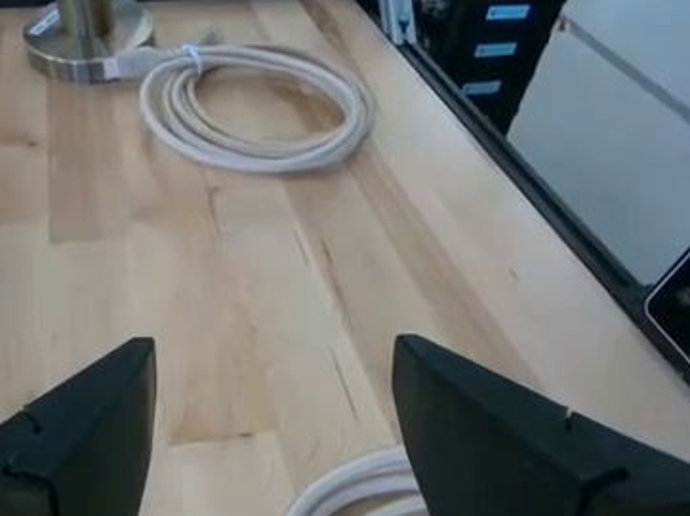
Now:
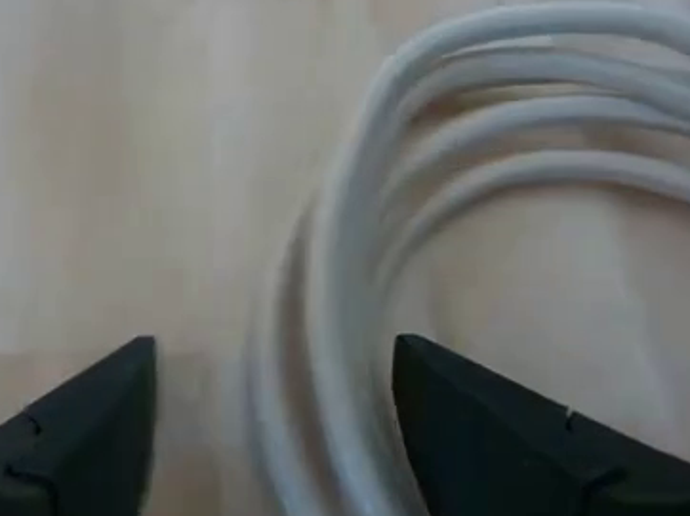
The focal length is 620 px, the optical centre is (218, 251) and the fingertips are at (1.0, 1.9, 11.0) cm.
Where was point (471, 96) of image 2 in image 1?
[348, 509]
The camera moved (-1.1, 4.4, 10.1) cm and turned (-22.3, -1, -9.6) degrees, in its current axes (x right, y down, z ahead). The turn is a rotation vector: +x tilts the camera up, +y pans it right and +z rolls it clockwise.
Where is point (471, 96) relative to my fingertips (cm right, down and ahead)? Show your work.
Same point in image 1: (348, 509)
Lens distortion: small
With the camera's turn undone = (348, 509) rotated by (22.3, 1, 9.6) degrees = (326, 273)
Shift in y = 273 − 96 = 177 px
Pixels from centre = 273 − 251 = 22 px
Depth = (focal length × move down − pixels from centre × move ahead) ÷ shift = (620 × 4.4 − 22 × 10.1) ÷ 177 = (2728 − 222.2) ÷ 177 = 2505.8 ÷ 177 = 14.2 cm
Right of the camera = (x − centre x) × depth ÷ focal length = (471 − 218) × 14.2 ÷ 620 = 5.8 cm
Down from the camera = (y − centre y) × depth ÷ focal length = (96 − 251) × 14.2 ÷ 620 = -3.5 cm
Offset = (right, down, depth) − fingertips = (5.8, -3.5, 14.2) − (1.0, 1.9, 11.0) = (4.8, -5.4, 3.2) cm
Would the fingertips close on that exact spot? no
